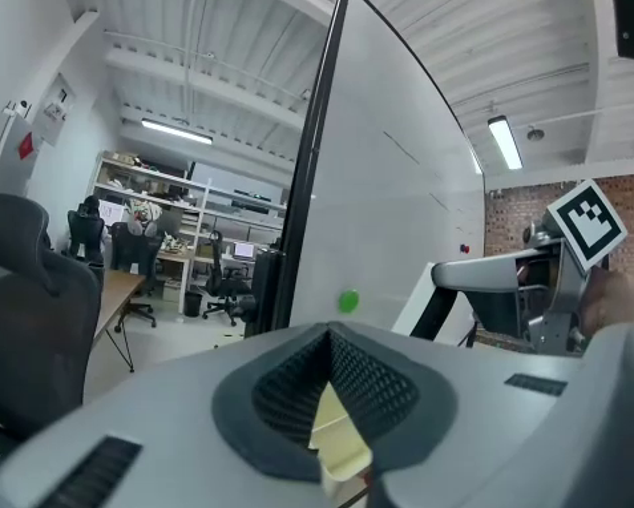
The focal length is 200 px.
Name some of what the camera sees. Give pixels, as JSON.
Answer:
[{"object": "box", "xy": [336, 432]}]

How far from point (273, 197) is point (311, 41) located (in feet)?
10.876

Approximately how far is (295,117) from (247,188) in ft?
6.798

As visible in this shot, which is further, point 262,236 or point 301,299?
point 262,236

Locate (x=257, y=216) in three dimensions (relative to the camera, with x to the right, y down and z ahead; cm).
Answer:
(-125.7, -77.2, 405.8)

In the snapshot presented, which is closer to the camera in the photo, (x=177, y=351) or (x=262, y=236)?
(x=177, y=351)

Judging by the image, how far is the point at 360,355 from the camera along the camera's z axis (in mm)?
85

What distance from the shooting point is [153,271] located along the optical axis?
1917 mm

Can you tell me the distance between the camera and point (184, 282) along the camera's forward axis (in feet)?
8.425

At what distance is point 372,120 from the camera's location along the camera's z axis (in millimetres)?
273

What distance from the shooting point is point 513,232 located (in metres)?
2.504

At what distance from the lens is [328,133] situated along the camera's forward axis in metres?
0.227

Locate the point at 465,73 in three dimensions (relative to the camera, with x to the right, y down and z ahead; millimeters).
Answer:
(1544, -1795, 1239)

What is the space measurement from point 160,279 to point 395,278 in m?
3.659

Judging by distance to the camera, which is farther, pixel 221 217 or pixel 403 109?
pixel 221 217

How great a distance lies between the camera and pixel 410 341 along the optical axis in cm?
8.6

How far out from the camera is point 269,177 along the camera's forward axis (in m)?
4.066

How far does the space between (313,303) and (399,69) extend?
520mm
